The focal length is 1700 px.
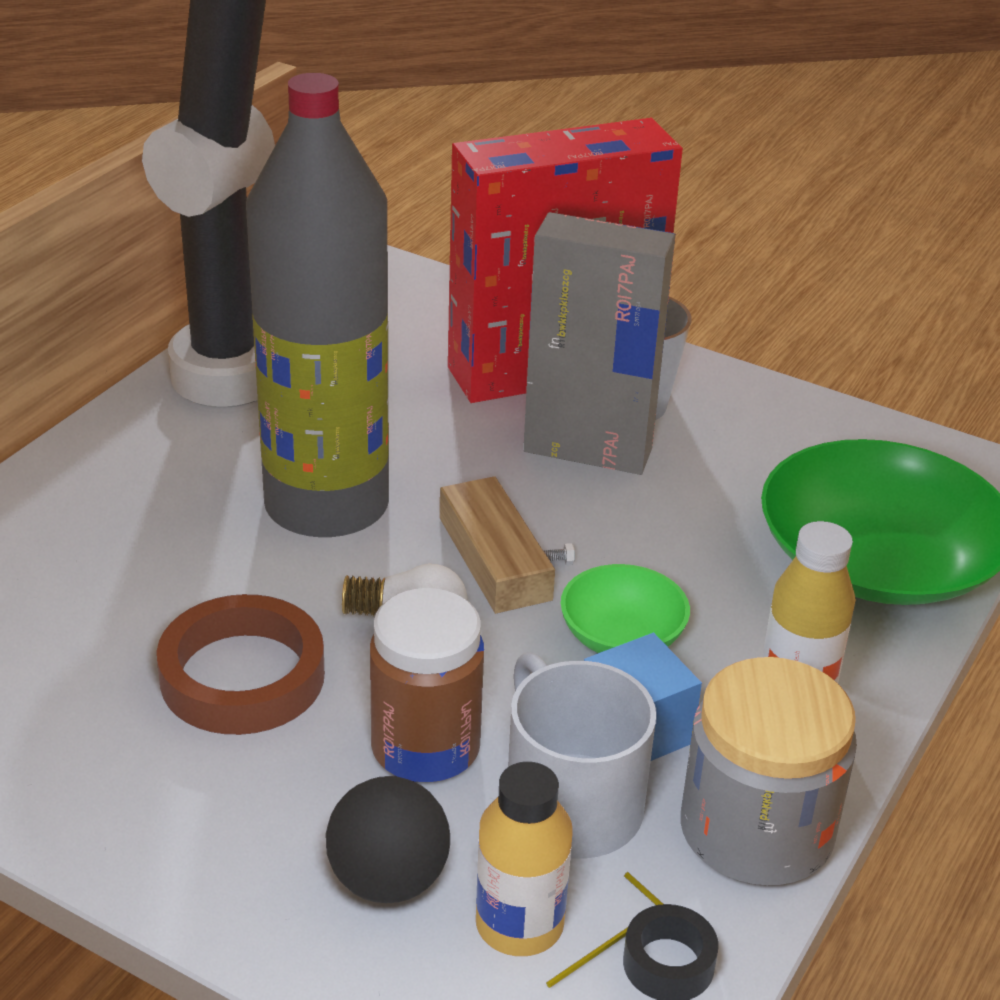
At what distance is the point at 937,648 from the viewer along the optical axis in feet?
3.602

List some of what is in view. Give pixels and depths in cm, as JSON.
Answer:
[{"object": "bottle", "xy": [320, 321], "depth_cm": 106.3}, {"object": "ball", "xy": [388, 839], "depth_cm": 87.7}]

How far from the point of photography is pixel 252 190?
1.053 m

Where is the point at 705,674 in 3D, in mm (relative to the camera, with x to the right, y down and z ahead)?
(129, 110, 1071)

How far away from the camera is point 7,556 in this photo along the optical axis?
113.9 centimetres

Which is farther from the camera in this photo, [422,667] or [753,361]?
[753,361]

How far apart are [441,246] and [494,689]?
1968mm

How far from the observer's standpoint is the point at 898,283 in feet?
9.487

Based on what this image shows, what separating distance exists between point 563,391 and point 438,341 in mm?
193

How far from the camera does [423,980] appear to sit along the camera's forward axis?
2.881ft

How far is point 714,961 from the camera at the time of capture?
0.872 metres

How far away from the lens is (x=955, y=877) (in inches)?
72.92

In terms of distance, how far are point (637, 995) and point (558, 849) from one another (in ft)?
0.303

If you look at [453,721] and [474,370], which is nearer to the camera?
[453,721]

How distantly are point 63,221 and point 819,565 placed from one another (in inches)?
25.27

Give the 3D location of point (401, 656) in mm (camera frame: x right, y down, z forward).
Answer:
(-54, 86, 929)

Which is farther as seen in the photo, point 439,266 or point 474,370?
point 439,266

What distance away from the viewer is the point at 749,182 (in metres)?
3.176
